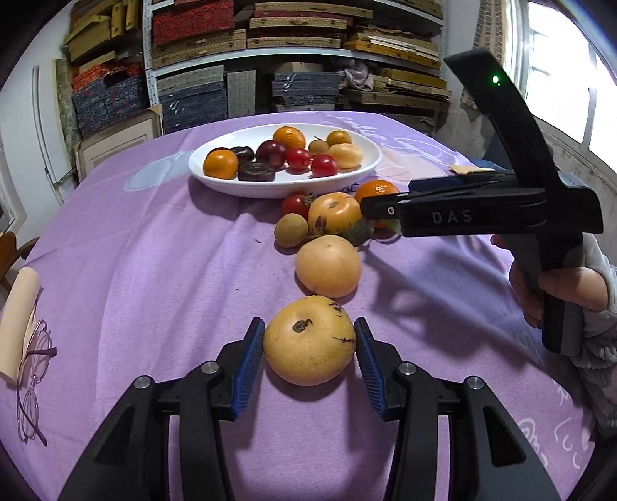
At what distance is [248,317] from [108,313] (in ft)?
0.42

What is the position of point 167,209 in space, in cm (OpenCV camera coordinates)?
(-17.0, -6.4, 24.3)

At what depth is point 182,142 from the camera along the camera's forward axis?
46.5 cm

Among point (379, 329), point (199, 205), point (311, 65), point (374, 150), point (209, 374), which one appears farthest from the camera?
point (311, 65)

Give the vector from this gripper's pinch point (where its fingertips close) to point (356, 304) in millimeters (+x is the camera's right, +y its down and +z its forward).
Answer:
(32, -6, 30)

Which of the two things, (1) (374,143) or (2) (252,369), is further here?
(1) (374,143)

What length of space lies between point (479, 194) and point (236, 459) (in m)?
0.18

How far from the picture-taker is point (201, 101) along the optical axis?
1.01m

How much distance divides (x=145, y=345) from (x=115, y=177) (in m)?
0.45

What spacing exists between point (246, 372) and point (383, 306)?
109mm

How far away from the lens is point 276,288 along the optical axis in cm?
17.0

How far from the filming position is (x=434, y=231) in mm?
110

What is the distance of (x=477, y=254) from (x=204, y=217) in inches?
11.34

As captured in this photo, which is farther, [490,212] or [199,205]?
[199,205]

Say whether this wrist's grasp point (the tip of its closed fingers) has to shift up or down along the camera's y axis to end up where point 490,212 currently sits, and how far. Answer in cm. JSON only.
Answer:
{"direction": "up", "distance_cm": 5.7}

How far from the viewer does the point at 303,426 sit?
0.10 metres

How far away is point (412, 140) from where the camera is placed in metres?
0.47

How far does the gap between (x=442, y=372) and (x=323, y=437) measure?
84mm

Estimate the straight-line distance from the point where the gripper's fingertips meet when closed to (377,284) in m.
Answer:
0.07

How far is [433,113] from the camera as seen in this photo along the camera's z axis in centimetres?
133.8

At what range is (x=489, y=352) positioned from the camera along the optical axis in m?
0.13

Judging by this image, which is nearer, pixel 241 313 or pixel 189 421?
pixel 189 421

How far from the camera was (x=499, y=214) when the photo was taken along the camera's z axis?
0.08 m

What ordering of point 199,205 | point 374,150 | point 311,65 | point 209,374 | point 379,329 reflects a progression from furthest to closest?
point 311,65 > point 374,150 > point 199,205 > point 379,329 > point 209,374

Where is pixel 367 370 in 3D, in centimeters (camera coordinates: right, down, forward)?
(2.4, 4.4, 8.8)

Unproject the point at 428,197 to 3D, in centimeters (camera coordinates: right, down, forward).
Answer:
(6.2, -3.4, 11.0)

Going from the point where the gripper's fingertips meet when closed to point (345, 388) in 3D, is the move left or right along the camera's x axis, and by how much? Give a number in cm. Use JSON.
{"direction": "right", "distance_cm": 2.0}
